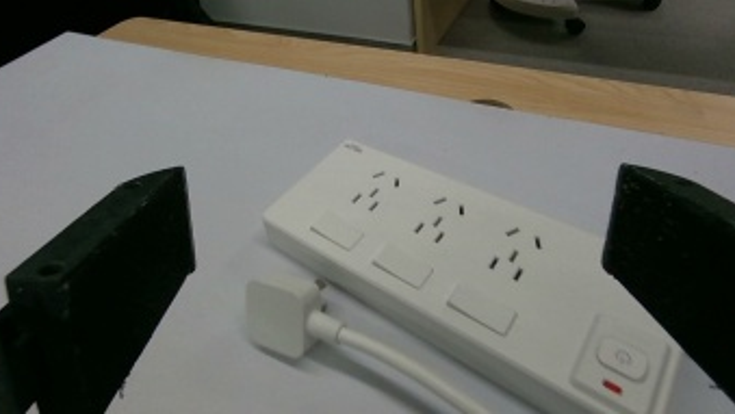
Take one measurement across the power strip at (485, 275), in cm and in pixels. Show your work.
Physical span ≈ 20.9 cm
Opposite edges: (310, 174), (671, 382)
Apparent span = √((671 - 310)² + (382 - 174)²) = 417 px
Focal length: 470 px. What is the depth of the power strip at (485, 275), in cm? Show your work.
Depth = focal length · physical span / apparent span = 470 · 20.9 / 417 = 23.6 cm
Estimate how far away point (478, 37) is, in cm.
176.5
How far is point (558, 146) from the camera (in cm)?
33.3
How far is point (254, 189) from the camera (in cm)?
33.9
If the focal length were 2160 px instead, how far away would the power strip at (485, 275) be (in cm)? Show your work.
Depth = focal length · physical span / apparent span = 2160 · 20.9 / 417 = 108.3 cm
